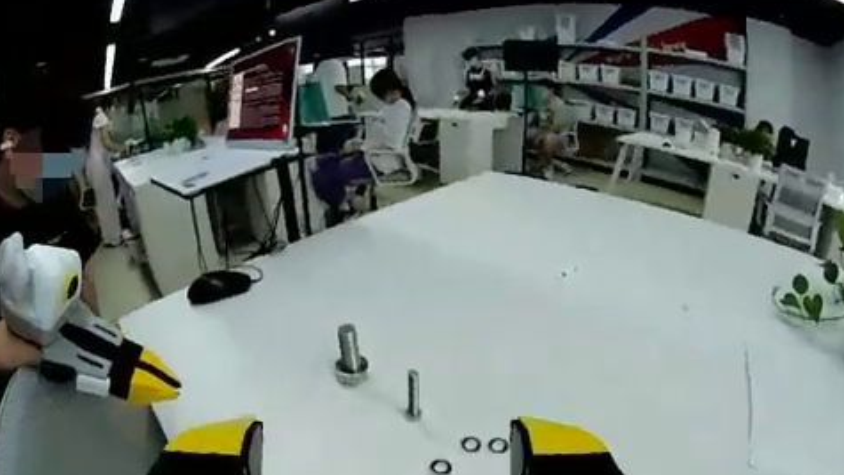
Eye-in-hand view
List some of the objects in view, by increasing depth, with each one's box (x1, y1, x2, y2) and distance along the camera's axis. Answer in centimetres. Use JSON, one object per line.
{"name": "black computer mouse", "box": [187, 270, 254, 306], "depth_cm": 58.2}
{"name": "computer monitor", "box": [227, 37, 300, 148], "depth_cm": 80.6}
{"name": "white storage bin", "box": [556, 14, 577, 44], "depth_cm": 400.6}

